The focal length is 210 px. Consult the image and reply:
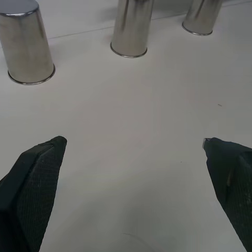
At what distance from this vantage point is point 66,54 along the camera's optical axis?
298mm

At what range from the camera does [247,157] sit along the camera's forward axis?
0.237 feet

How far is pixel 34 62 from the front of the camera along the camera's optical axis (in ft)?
0.787

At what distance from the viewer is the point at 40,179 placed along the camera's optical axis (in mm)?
70

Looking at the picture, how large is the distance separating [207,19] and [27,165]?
15.87 inches

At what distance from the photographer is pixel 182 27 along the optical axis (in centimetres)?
39.6

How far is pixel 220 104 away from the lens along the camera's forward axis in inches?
10.58

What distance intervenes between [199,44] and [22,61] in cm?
28.7

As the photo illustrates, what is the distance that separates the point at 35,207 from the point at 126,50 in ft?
0.924

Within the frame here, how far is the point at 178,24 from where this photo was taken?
1.311 feet

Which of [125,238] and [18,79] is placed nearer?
[125,238]

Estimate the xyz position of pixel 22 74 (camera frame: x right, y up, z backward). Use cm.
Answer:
(-12.5, 6.2, -24.4)

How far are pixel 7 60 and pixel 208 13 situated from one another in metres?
0.330

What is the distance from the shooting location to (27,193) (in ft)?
0.200

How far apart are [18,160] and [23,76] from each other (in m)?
0.209

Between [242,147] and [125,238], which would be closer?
[242,147]

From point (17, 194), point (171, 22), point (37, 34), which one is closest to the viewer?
point (17, 194)

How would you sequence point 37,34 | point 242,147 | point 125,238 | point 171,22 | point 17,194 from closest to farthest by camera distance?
point 17,194
point 242,147
point 125,238
point 37,34
point 171,22

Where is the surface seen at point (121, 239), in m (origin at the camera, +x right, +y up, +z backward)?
(-0.003, -0.077, -0.139)

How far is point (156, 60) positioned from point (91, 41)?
107 millimetres

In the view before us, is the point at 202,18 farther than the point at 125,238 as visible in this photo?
Yes

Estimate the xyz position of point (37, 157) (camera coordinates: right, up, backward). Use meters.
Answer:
(-0.031, -0.011, -0.071)

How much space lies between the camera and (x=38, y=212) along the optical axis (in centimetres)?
6.8
